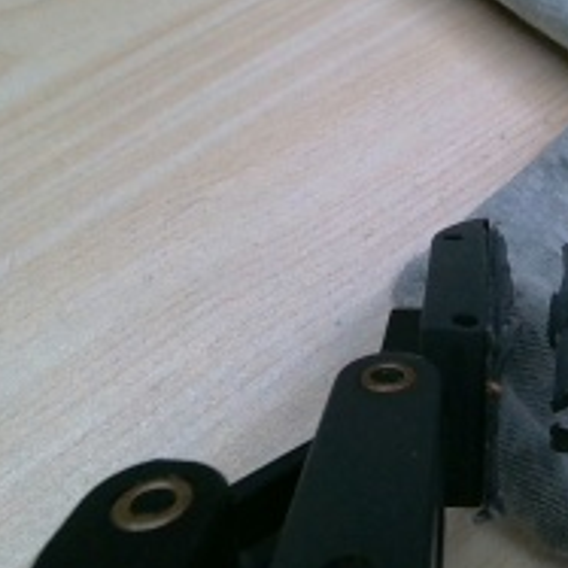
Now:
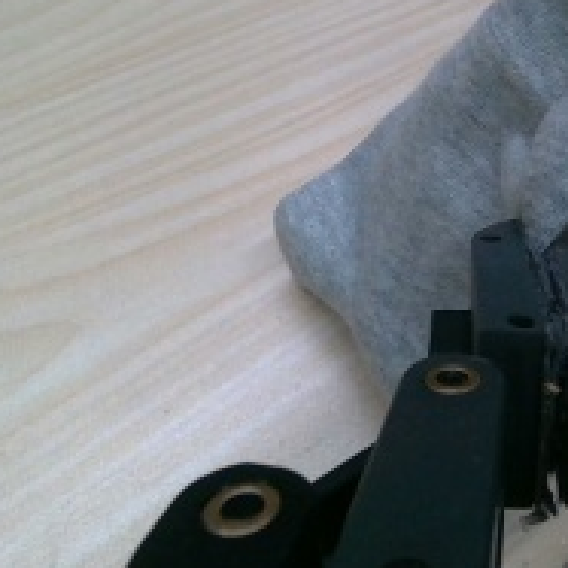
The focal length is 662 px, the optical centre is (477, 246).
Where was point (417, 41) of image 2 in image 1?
out of view
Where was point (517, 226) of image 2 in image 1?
moved
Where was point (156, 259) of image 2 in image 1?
out of view
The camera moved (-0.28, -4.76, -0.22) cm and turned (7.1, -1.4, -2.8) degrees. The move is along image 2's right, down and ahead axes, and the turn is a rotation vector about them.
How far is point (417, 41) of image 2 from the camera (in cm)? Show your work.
Match in image 1: out of view, so can't triangulate
Estimated depth ≈ 23.2 cm
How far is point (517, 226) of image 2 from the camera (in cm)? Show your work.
Match in image 1: it moved, so can't triangulate
Estimated depth ≈ 10.3 cm
